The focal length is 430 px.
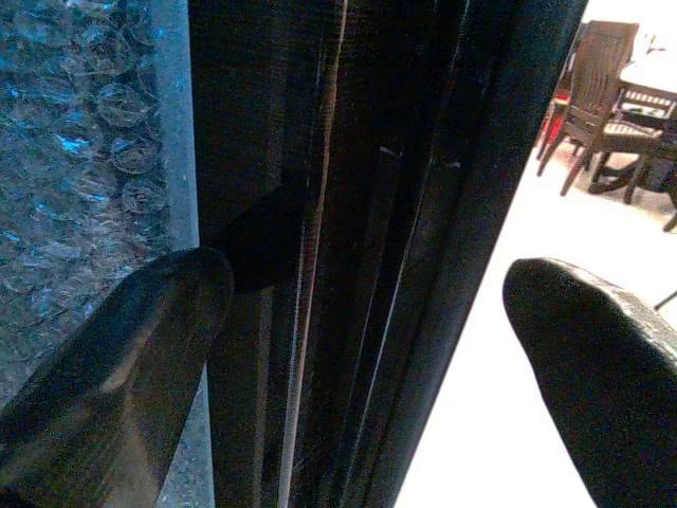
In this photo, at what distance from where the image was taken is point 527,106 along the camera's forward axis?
8.4 cm

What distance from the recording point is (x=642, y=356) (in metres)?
0.06

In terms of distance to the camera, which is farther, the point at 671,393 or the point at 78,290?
the point at 78,290

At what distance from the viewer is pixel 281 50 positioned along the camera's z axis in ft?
0.25

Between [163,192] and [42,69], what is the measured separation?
31 millimetres

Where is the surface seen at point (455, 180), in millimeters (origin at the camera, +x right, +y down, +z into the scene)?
(26, -15, 94)

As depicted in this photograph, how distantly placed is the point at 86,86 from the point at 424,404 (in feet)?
0.41

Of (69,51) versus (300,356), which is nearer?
(69,51)

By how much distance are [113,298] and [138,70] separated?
45mm

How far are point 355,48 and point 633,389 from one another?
0.238 feet

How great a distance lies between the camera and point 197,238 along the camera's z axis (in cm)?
10.4

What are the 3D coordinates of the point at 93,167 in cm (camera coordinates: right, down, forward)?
(-5.1, -1.7, 9.0)

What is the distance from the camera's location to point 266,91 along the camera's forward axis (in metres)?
0.08

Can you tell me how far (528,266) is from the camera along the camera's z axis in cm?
9.8

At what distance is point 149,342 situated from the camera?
63 millimetres

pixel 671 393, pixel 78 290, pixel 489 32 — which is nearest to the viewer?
pixel 671 393

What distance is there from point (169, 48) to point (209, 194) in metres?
0.03

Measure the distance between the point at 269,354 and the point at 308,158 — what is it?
5.9 centimetres

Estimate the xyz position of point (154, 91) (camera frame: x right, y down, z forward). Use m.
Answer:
(-0.037, -0.032, 0.085)

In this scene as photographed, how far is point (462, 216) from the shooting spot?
9.8 cm

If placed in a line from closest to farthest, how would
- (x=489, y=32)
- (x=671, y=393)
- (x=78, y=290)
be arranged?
(x=671, y=393)
(x=489, y=32)
(x=78, y=290)

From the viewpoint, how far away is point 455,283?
0.355 ft

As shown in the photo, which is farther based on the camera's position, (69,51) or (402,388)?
(402,388)
